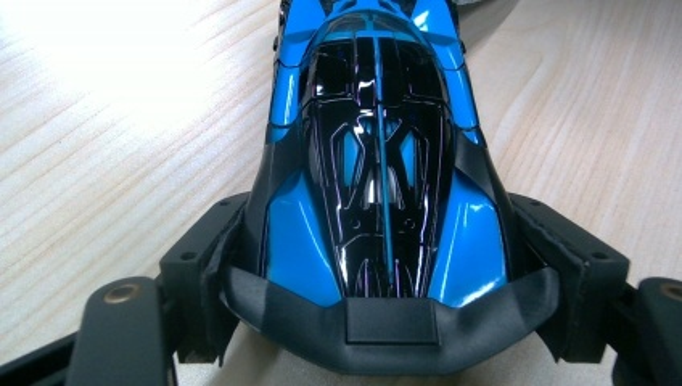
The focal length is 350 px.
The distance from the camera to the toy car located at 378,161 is 7.5 centimetres.
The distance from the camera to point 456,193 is 7.6 centimetres.
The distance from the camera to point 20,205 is 11.5 centimetres.
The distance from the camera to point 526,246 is 7.6 centimetres.
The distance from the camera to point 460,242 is 7.1 centimetres.
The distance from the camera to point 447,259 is 7.0 centimetres.
